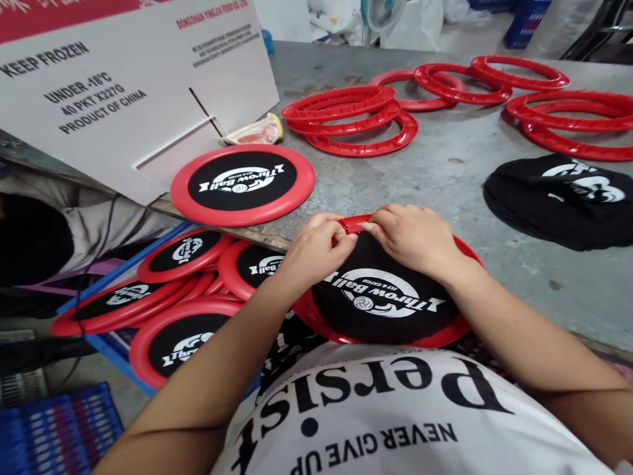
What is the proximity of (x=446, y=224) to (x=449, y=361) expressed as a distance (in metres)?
0.186

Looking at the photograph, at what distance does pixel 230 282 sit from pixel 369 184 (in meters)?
0.432

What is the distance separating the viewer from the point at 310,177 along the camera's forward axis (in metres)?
0.447

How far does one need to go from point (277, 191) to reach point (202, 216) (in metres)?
0.156

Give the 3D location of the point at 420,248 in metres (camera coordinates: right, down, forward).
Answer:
(0.112, 0.015, 0.212)

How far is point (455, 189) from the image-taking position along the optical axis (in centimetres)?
40.7

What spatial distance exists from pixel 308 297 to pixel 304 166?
35.0 cm

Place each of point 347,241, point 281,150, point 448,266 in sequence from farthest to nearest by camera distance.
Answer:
point 281,150 → point 347,241 → point 448,266

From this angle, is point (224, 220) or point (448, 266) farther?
point (224, 220)

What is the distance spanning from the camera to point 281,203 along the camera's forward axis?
420mm

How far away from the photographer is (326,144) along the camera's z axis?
0.508 metres

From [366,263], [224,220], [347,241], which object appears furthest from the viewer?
[224,220]

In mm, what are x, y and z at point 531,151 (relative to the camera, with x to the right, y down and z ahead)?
(499, -263, 434)

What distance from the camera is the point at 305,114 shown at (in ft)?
1.611

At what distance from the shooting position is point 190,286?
67.3 centimetres

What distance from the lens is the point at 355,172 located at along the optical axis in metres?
0.461

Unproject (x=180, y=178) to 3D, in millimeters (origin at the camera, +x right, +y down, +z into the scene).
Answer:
(-281, -163, 467)

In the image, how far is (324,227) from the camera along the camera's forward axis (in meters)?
0.261

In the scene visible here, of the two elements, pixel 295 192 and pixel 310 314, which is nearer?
pixel 310 314

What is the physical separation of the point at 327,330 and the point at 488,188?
18.64 inches

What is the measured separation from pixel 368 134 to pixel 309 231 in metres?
0.458

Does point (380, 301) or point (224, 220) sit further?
point (224, 220)

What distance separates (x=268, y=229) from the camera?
41.0 centimetres
